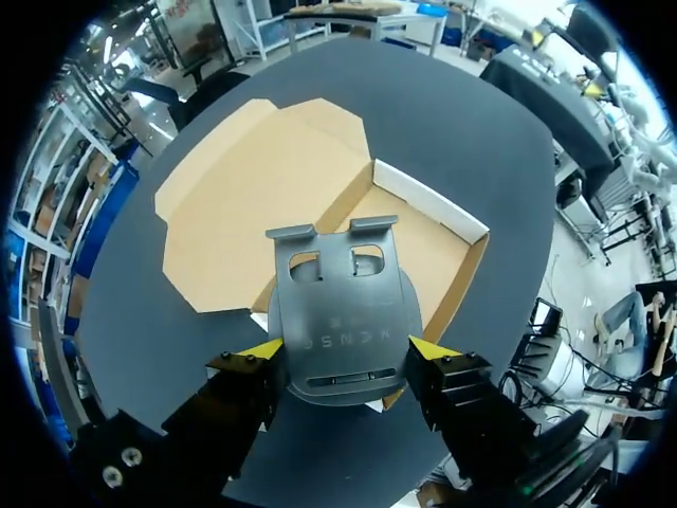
depth at point (x=199, y=201)	19.0 centimetres
point (x=285, y=321) depth (from camera)	10.5 centimetres
the stand at (x=339, y=307) observed depth	10.6 centimetres
